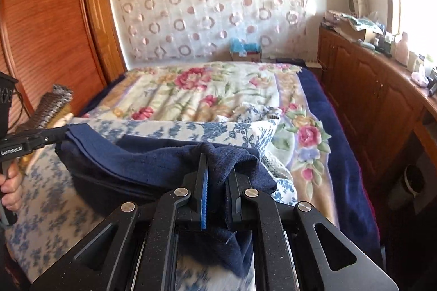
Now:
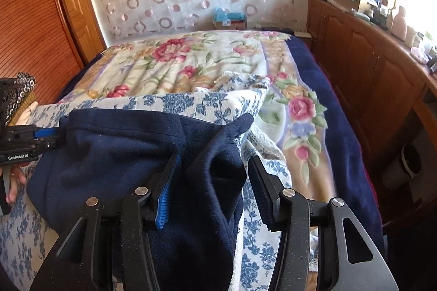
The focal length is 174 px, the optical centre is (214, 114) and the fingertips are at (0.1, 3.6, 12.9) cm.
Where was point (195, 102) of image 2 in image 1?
[227, 129]
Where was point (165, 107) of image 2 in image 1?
[205, 132]
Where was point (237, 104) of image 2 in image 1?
[258, 132]
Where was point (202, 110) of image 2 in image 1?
[233, 135]
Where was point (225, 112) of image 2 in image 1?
[250, 137]
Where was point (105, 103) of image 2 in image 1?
[151, 125]
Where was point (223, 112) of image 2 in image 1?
[249, 138]
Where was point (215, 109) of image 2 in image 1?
[243, 135]
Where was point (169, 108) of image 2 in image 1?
[208, 133]
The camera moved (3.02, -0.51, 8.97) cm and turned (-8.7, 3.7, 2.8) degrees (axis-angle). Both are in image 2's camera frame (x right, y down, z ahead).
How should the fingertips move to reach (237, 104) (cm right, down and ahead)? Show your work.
Same point in image 1: (258, 132)
Lens distortion: small
Without the rotation = (258, 132) rotated by (8.7, -3.7, -2.8) degrees = (246, 104)
Parallax in x = 246 - 237 = 9 px, too small to triangulate
Depth by eye ≈ 22.4 cm
Right of the camera = (x - centre x) * depth / focal length = (237 - 214) * 22.4 / 174 = 3.0 cm
Down from the camera = (y - centre y) * depth / focal length = (104 - 114) * 22.4 / 174 = -1.3 cm
From the fingertips = (right, down, depth) - fingertips = (3.0, -1.3, 22.4) - (0.1, 3.6, 12.9) = (2.9, -4.9, 9.5) cm
Between the fingers? no
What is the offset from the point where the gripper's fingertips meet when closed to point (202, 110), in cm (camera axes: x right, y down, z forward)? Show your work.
Same point in image 1: (233, 135)
Lens distortion: small
Without the rotation = (233, 135) rotated by (8.7, -3.7, -2.8) degrees = (222, 108)
Parallax in x = 222 - 202 = 20 px
Pixels from centre = 222 - 214 = 8 px
Depth = (focal length * move right - pixels from centre * move ahead) / parallax = (174 * 3.02 - 8 * 8.97) / 20 = (525.48 - 71.76) / 20 = 453.72 / 20 = 22.7 cm
Right of the camera = (x - centre x) * depth / focal length = (202 - 214) * 22.7 / 174 = -1.6 cm
Down from the camera = (y - centre y) * depth / focal length = (110 - 114) * 22.7 / 174 = -0.5 cm
From the fingertips = (right, down, depth) - fingertips = (-1.6, -0.5, 22.7) - (0.1, 3.6, 12.9) = (-1.7, -4.1, 9.8) cm
Between the fingers? no
